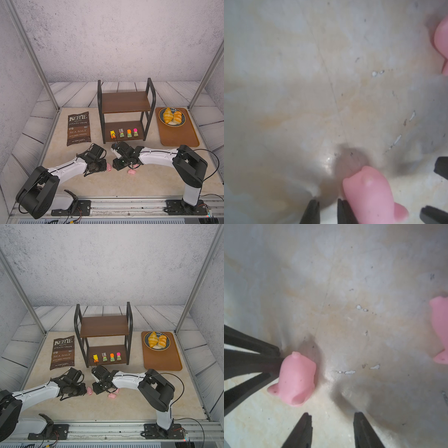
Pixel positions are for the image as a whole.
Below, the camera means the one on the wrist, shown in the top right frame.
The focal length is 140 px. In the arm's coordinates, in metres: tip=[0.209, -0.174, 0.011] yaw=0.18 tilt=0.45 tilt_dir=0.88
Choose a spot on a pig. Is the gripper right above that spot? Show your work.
Pig: pixel (368, 198)
Going straight down, the gripper lands at: (323, 201)
Offset right in the image ≈ 0.021 m
Offset up in the image ≈ 0.011 m
Image right, in the arm's axes = (cos(yaw), sin(yaw)) = (cos(0.18), sin(0.18)) = (0.984, 0.179)
Image up, in the arm's axes = (-sin(yaw), cos(yaw)) = (-0.179, 0.984)
Move = offset right · image right + offset up · image up = 0.021 · (0.984, 0.179) + 0.011 · (-0.179, 0.984) = (0.019, 0.015) m
New position = tip + move = (0.209, -0.174) + (0.019, 0.015) = (0.228, -0.159) m
Length of the move = √(0.019² + 0.015²) = 0.024 m
Lined up (within 0.02 m)? 0.024 ≥ 0.02, so no
